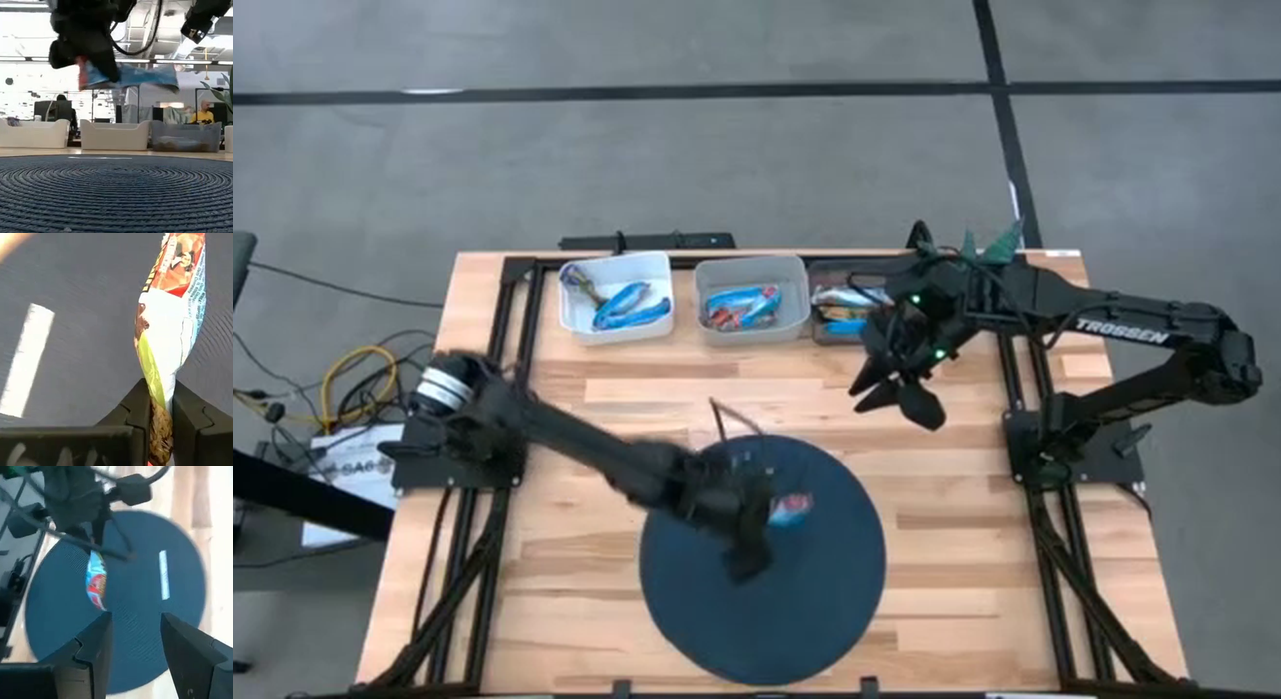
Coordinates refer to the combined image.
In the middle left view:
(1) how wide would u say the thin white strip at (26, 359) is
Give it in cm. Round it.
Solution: About 2 centimeters
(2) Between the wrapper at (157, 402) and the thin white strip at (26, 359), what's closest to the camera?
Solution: The wrapper
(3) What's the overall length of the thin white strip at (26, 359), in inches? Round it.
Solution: About 4 inches
